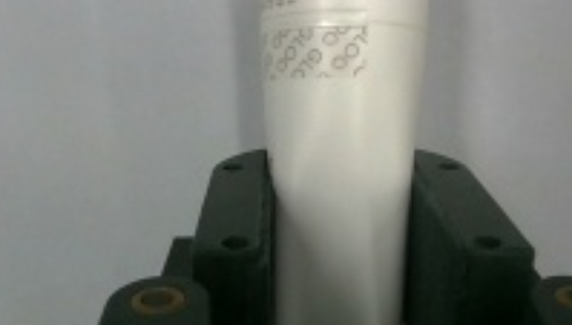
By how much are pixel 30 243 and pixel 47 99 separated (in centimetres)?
2.7

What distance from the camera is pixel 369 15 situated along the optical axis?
0.08m

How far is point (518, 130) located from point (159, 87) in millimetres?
66

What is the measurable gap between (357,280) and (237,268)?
2.0cm

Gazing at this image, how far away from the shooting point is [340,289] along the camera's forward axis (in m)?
0.09

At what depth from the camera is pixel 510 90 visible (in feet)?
0.38

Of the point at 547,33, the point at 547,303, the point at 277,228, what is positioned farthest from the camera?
the point at 547,33

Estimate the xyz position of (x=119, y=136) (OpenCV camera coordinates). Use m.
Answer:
(-0.031, -0.005, 0.118)

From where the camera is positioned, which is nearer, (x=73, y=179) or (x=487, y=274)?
(x=487, y=274)

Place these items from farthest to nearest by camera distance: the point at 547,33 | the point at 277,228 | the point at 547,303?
the point at 547,33 → the point at 277,228 → the point at 547,303

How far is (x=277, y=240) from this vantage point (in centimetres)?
9.0

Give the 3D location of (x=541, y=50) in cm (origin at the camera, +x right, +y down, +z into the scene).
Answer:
(4.6, -2.0, 11.4)

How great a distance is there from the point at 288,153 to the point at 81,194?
50 millimetres

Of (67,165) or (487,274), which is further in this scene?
(67,165)

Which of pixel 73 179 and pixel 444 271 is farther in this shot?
pixel 73 179

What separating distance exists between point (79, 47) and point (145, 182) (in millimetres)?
27

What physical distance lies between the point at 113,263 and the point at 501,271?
7.4 cm

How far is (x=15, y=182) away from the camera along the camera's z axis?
119 millimetres

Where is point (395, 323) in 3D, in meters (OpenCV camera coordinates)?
(0.016, 0.024, 0.090)

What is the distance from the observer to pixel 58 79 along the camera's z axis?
0.12 metres

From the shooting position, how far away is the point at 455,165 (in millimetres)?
98

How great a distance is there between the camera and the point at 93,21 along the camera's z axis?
118 mm

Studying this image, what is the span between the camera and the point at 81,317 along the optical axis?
0.390 ft
